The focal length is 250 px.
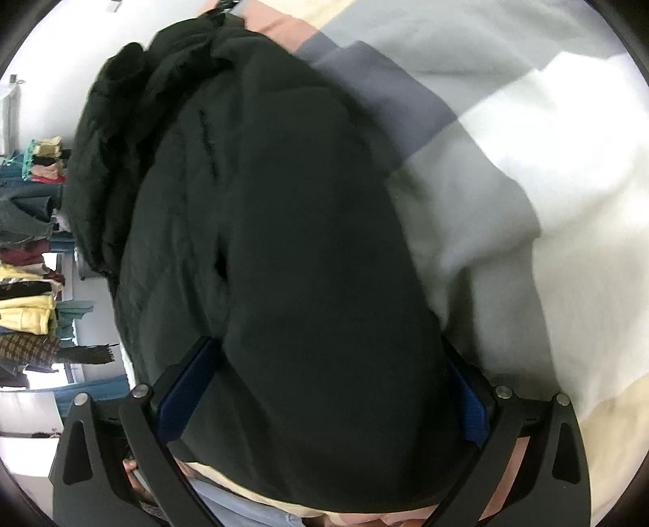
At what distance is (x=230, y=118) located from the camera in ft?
0.366

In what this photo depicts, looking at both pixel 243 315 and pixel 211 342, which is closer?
pixel 243 315

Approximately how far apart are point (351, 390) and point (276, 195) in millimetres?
61

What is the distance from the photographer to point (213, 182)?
4.44 inches

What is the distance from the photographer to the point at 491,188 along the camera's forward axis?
0.223ft

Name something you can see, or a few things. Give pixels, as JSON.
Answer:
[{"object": "clothes rack", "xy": [29, 264]}]

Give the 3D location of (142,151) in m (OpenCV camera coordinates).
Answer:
(-0.196, -0.127, 0.199)

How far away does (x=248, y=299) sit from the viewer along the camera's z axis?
7.4cm

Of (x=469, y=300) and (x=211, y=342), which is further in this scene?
(x=211, y=342)

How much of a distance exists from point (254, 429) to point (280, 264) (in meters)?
0.068

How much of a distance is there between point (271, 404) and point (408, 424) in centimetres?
4.2

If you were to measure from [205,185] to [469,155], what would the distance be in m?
0.124

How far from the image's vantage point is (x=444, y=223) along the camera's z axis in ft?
0.252

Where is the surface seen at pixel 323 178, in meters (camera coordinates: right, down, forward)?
(0.001, -0.026, 0.069)

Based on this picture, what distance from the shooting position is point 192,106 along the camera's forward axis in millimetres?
158

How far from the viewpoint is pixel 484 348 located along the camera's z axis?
7.2 cm

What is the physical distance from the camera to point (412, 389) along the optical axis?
6.0cm
